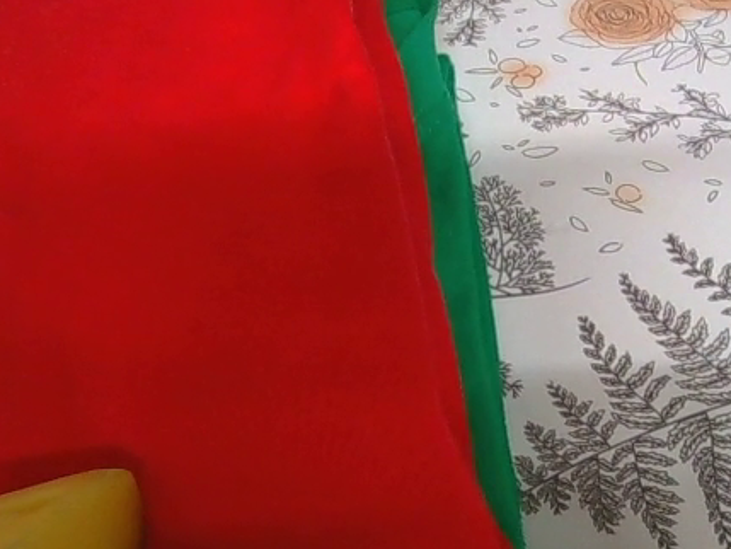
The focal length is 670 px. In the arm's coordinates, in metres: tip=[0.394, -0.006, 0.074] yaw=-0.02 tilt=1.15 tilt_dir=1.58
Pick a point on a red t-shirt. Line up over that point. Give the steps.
Red t-shirt: pixel (133, 271)
Spot straight below the gripper: (480, 529)
Gap right in the picture ≈ -0.056 m
Gap up in the picture ≈ 0.035 m
Picture right, in the arm's axes = (cos(yaw), sin(yaw)) = (cos(-0.02), sin(-0.02)) = (1.000, -0.020)
Picture up, in the arm's axes = (-sin(yaw), cos(yaw)) = (0.020, 1.000)
Move = gap right * picture right + gap up * picture up = -0.056 * (1.000, -0.020) + 0.035 * (0.020, 1.000) = (-0.055, 0.036) m
New position = tip + move = (0.394, -0.006) + (-0.055, 0.036) = (0.339, 0.030) m
Length of the move = sqrt((-0.055)^2 + 0.036^2) = 0.066 m
Lined up already (within 0.02 m)? 0.066 >= 0.02, so no
